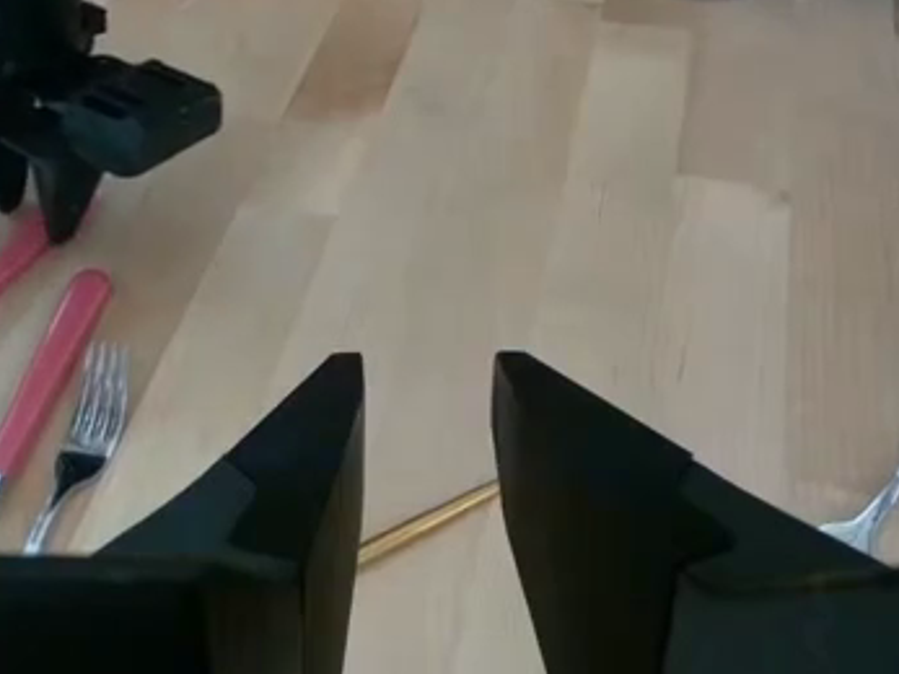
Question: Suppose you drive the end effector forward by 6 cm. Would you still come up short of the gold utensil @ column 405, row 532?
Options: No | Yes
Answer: Yes

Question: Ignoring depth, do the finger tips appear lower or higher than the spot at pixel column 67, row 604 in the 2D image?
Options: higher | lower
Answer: higher

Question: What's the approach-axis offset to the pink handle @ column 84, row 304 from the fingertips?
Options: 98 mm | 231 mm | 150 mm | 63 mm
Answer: 231 mm

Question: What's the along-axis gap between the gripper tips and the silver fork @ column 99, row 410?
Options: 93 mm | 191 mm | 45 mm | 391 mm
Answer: 191 mm

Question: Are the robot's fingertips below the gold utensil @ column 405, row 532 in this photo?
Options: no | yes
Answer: no

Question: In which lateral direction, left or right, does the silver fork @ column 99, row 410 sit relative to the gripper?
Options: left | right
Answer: left

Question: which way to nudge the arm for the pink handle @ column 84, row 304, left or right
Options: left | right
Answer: left

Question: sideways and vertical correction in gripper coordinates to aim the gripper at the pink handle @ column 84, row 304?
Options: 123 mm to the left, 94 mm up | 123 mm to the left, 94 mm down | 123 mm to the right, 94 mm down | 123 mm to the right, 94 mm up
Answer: 123 mm to the left, 94 mm down

